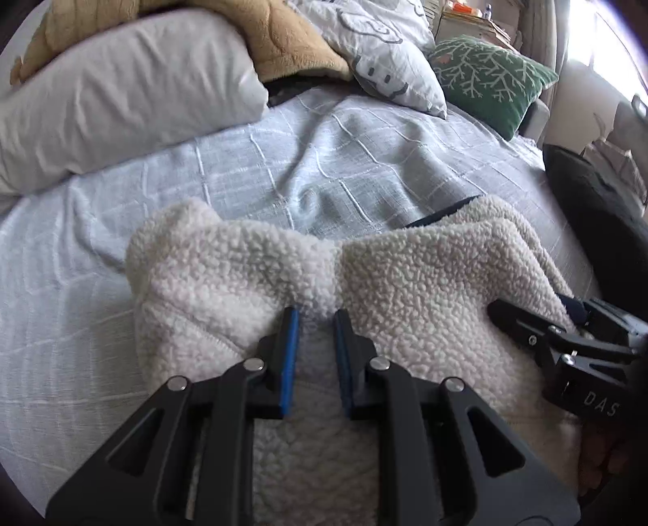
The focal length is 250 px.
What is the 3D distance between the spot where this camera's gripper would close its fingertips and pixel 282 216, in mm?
125

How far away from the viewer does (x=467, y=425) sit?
48 millimetres

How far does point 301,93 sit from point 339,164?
0.25m

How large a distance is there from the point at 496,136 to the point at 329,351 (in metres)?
0.56

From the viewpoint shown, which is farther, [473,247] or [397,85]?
[397,85]

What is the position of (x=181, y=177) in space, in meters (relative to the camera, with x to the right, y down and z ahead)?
(-0.146, -0.088, 0.238)

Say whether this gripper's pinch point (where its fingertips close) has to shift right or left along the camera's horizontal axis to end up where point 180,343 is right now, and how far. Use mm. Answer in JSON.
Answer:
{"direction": "left", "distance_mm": 57}

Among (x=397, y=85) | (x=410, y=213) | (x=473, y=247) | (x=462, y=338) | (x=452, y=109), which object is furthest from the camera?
(x=452, y=109)

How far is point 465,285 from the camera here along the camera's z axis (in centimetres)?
12.2

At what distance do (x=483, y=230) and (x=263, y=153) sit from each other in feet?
0.80

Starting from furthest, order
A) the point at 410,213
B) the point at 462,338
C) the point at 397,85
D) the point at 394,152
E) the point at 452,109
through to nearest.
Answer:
the point at 452,109 → the point at 397,85 → the point at 394,152 → the point at 410,213 → the point at 462,338

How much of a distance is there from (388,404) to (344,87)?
528mm

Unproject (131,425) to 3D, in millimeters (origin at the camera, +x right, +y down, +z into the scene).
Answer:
(-53, 49, 45)

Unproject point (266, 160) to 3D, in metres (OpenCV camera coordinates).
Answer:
(-0.055, -0.110, 0.268)

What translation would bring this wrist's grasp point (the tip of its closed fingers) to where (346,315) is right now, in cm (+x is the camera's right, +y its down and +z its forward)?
(1.5, -0.7, -1.7)

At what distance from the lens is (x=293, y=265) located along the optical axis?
0.396 feet

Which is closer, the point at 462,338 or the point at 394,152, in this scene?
the point at 462,338

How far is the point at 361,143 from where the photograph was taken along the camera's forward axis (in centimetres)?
30.5

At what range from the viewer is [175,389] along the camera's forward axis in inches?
2.44

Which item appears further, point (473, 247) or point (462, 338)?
point (473, 247)

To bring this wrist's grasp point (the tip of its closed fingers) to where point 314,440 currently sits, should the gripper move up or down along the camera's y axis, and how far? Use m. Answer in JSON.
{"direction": "down", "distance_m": 0.038}

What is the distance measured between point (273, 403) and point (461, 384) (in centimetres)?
6.0

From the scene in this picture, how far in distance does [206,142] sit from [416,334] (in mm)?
299

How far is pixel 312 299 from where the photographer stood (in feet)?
0.40

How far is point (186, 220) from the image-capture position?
124 mm

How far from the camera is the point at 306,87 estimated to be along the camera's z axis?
42.2 cm

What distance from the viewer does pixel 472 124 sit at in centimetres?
39.8
